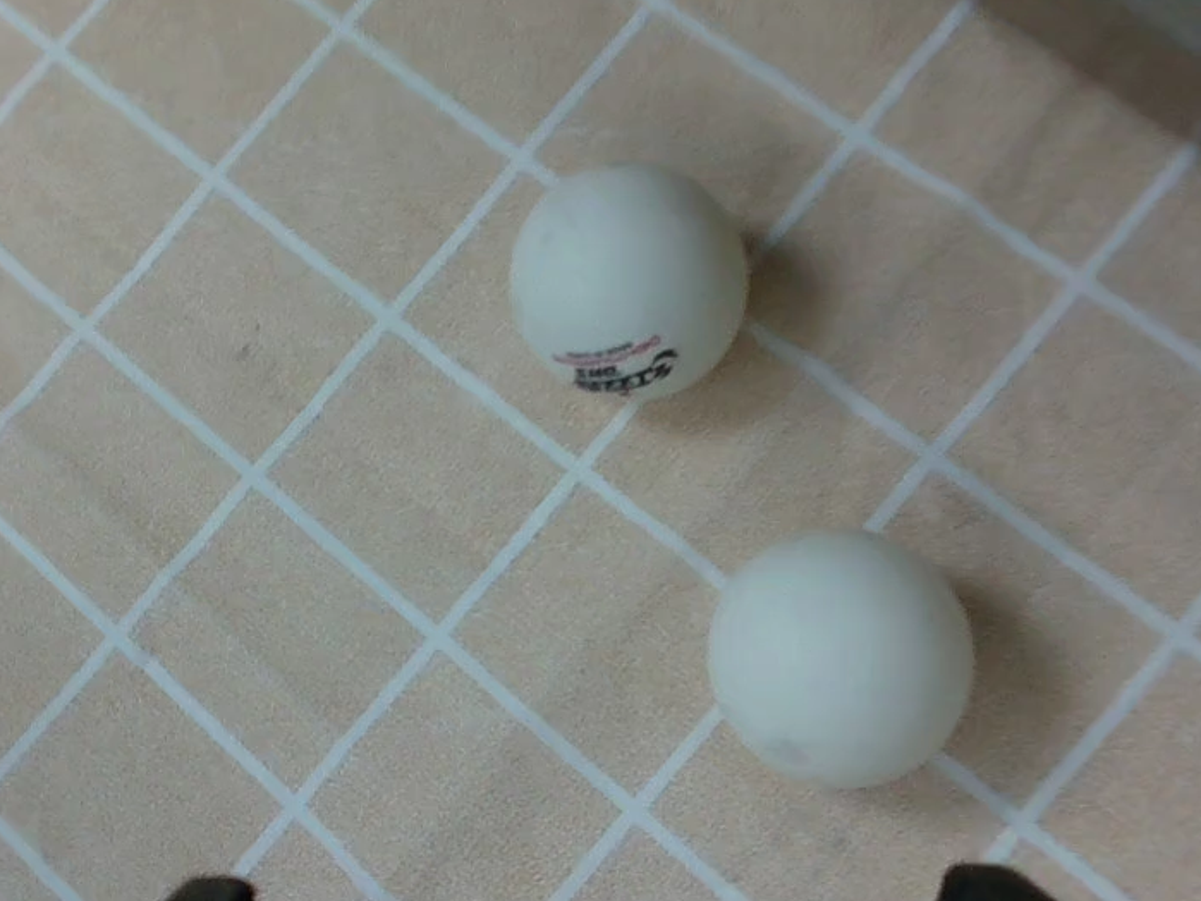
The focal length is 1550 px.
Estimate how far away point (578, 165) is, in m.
0.29
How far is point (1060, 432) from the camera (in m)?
0.26
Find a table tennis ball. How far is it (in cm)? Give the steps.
Position in the image: (631, 267)
Opposite edges: (511, 281), (746, 281)
Apparent size = 746 − 511 = 235 px
Actual size ≈ 3.8 cm
Distance from the camera = focal length × actual size / apparent size = 1550 × 3.8 / 235 = 25.1 cm
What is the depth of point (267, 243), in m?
0.30
